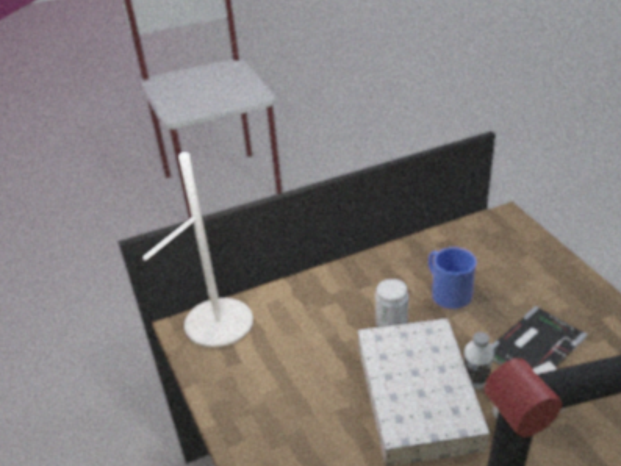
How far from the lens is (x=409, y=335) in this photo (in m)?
1.475

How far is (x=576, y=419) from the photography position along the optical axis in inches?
52.75

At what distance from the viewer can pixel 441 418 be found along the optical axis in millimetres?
1301

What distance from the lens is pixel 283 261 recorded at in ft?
6.094

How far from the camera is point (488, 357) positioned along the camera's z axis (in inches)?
54.00

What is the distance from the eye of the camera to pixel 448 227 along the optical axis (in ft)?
6.059

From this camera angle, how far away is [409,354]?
143.4cm

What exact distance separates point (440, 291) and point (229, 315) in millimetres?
465

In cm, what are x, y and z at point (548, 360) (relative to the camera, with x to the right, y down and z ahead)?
(48.5, 26.0, 145.0)

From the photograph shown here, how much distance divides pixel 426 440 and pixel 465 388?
5.66 inches

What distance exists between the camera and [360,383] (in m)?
1.453

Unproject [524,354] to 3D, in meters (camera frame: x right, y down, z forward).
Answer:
(0.441, 0.250, 1.469)
